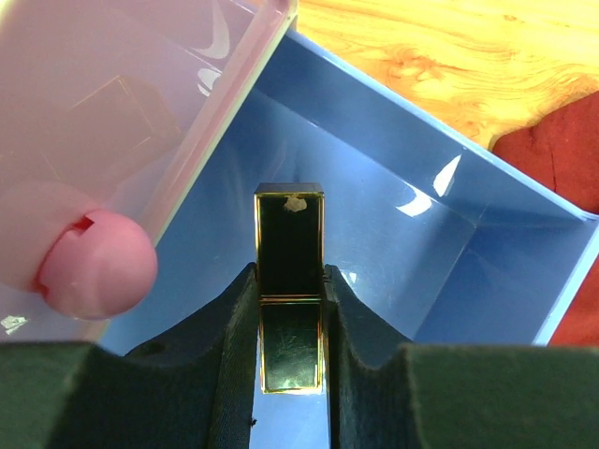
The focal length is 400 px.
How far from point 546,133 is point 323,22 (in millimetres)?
169

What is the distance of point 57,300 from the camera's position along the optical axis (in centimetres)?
6.4

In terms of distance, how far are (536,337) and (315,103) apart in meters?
0.11

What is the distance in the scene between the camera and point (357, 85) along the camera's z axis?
123 mm

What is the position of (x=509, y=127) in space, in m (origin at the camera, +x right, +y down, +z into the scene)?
(0.147, -0.068, 0.276)

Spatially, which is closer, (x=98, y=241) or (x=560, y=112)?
(x=98, y=241)

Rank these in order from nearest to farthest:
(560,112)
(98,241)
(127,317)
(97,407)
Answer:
(97,407)
(98,241)
(127,317)
(560,112)

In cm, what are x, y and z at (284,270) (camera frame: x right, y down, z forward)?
(-0.5, 1.5, 13.4)

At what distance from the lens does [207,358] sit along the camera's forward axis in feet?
0.22

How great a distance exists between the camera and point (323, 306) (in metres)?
0.12

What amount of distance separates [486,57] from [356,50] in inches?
3.62

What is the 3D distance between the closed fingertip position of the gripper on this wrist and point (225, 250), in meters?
0.05

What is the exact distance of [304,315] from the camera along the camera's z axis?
0.446ft

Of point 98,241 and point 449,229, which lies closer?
point 98,241

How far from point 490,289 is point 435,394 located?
5.31 inches

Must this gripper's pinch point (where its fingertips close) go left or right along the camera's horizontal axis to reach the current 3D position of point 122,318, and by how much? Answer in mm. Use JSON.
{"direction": "left", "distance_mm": 78}

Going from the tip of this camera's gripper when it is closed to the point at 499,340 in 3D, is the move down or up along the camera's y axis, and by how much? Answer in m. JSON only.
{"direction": "down", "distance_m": 0.020}

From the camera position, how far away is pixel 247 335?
0.344 ft

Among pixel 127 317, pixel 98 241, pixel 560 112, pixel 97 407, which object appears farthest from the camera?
pixel 560 112

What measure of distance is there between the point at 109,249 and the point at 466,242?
165 mm

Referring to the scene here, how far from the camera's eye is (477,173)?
136 mm

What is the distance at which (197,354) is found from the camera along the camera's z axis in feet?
0.23

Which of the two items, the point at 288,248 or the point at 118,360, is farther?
the point at 288,248

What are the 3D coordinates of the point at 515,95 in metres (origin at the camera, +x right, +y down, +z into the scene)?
(0.152, -0.090, 0.276)

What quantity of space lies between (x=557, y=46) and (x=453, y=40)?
3.00 inches

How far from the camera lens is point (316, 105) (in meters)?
0.16

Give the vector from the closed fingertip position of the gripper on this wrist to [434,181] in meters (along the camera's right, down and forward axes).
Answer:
(0.058, -0.037, 0.017)
